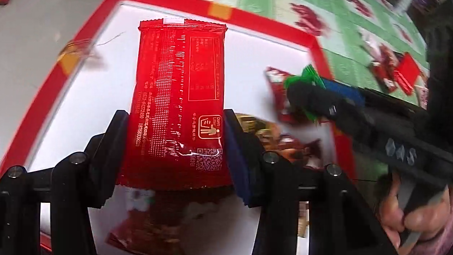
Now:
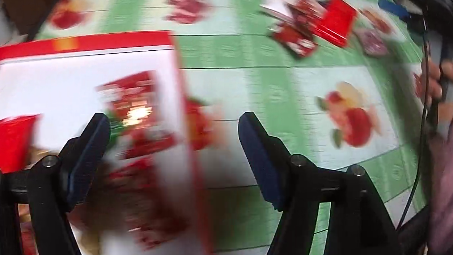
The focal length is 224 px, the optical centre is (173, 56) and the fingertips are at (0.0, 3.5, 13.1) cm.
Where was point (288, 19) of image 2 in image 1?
[380, 59]
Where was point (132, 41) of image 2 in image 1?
[282, 34]
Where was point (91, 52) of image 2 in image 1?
[240, 29]
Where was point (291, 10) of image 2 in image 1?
[381, 52]
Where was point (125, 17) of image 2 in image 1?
[259, 8]
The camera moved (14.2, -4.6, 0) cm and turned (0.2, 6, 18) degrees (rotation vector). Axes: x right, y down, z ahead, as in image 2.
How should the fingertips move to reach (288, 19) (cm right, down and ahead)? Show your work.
Same point in image 1: (380, 59)
Lens distortion: too large to triangulate
Depth ~ 29.5 cm
Right of the camera ~ 16.9 cm
Down from the camera ~ -5.5 cm
Offset = (right, down, depth) - fingertips = (16.9, -5.5, 29.5) - (0.0, 3.5, 13.1) = (16.9, -9.0, 16.4) cm
Is that point where the fingertips would close? no
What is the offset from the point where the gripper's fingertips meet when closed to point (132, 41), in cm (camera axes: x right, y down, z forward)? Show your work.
Same point in image 1: (282, 34)
Lens distortion: too large to triangulate
Depth ~ 26.4 cm
Right of the camera = (x - centre x) * depth / focal length = (132 - 173) * 26.4 / 224 = -4.8 cm
Down from the camera = (y - centre y) * depth / focal length = (41 - 56) * 26.4 / 224 = -1.8 cm
Offset = (right, down, depth) - fingertips = (-4.8, -1.8, 26.4) - (0.0, 3.5, 13.1) = (-4.8, -5.3, 13.3) cm
Is that point where the fingertips would close? no
